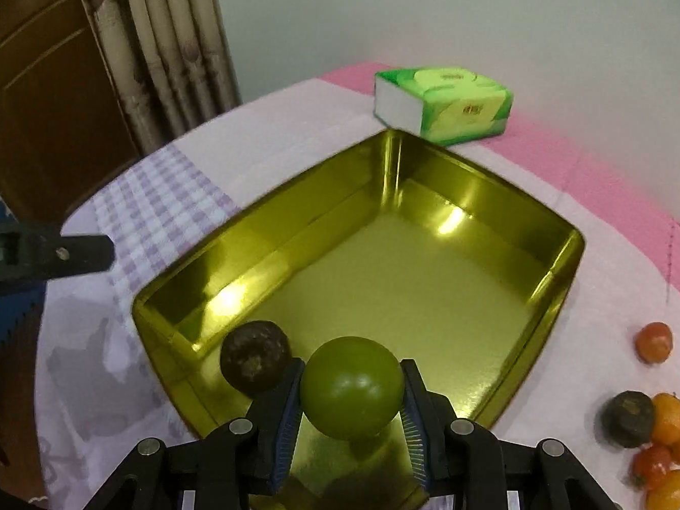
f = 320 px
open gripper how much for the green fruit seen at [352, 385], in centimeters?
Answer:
roughly 3.4 cm
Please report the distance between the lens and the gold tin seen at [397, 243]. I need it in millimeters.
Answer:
roughly 224 mm
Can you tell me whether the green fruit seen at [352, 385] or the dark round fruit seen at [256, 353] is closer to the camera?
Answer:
the green fruit
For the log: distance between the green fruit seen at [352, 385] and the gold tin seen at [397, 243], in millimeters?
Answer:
roughly 148 mm
